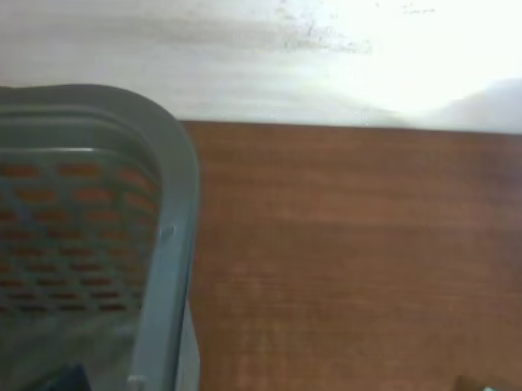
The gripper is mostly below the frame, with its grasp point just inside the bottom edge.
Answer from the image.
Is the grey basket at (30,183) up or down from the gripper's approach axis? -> down
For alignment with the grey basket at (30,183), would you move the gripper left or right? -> left
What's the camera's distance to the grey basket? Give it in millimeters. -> 278
